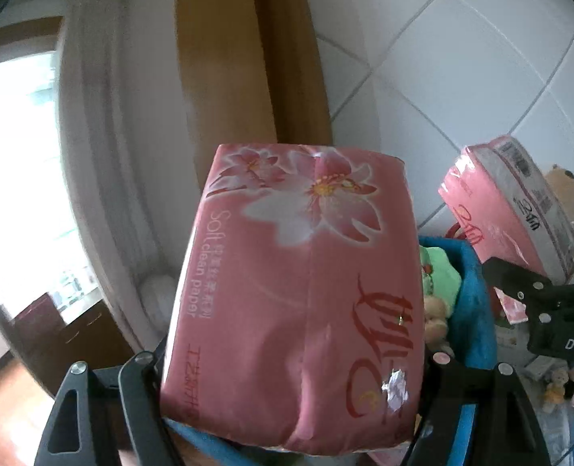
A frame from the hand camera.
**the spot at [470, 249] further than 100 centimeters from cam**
no

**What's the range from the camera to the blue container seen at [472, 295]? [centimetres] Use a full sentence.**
From the lens, the blue container seen at [472, 295] is about 32.2 centimeters away.

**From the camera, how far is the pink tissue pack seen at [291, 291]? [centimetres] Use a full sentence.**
Relative to the camera, the pink tissue pack seen at [291, 291] sits at a depth of 8.1 centimeters.

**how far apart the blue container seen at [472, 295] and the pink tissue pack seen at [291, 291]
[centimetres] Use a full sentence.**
The blue container seen at [472, 295] and the pink tissue pack seen at [291, 291] are 40.4 centimeters apart.

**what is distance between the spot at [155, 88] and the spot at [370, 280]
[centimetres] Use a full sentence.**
The distance separating the spot at [155, 88] and the spot at [370, 280] is roughly 119.6 centimeters.

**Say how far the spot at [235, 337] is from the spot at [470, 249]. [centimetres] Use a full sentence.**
Going straight from the spot at [235, 337] to the spot at [470, 249] covers 52.4 centimeters.

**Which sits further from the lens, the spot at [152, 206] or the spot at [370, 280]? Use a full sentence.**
Given the spot at [370, 280] and the spot at [152, 206], the farther one from the lens is the spot at [152, 206].

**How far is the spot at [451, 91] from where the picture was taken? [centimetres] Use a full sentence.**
Along the camera's viewing axis, the spot at [451, 91] is 48.4 centimeters out.

